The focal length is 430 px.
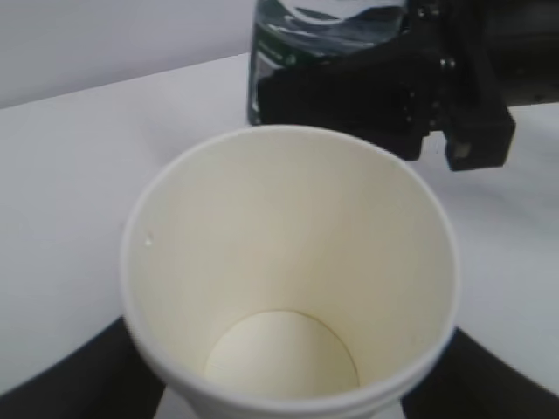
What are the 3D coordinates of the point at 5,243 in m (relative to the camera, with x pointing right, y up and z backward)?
(-0.149, -0.026, -0.236)

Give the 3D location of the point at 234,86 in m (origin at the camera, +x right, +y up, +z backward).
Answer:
(-0.043, 0.104, -0.410)

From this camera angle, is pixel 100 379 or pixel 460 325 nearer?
pixel 100 379

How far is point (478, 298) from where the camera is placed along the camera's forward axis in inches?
8.94

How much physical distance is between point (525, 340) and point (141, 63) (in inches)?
15.22

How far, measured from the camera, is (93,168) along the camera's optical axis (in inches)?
11.59

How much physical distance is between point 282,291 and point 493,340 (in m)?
0.12

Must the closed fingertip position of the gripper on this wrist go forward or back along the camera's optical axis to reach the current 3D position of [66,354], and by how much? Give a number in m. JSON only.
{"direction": "forward", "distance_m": 0.067}

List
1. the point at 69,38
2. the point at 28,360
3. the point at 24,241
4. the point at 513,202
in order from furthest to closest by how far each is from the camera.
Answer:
the point at 69,38
the point at 513,202
the point at 24,241
the point at 28,360

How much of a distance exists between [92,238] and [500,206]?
0.854ft

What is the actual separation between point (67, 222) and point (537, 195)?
12.27 inches

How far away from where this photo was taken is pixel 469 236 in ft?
0.87

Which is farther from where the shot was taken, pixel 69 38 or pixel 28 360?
pixel 69 38

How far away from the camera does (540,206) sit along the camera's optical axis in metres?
0.30

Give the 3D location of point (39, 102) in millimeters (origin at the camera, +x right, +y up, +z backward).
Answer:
(-200, 77, -361)

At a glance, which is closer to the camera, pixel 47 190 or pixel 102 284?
pixel 102 284

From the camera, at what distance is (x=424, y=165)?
0.33m

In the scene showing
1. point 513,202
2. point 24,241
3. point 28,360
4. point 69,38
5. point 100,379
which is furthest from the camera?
point 69,38

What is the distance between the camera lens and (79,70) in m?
0.39

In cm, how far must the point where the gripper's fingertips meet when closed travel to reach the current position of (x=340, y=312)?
3.0

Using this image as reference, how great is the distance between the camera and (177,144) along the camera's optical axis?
0.33m

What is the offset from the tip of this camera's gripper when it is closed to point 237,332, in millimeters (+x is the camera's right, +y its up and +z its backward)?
(-17, -15, -27)

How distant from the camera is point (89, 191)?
27.5 cm

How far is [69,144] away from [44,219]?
83 millimetres

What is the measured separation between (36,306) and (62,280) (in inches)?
0.68

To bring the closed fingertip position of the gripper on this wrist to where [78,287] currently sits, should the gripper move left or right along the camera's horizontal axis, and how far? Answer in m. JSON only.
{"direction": "left", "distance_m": 0.103}

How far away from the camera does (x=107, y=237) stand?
9.65 inches
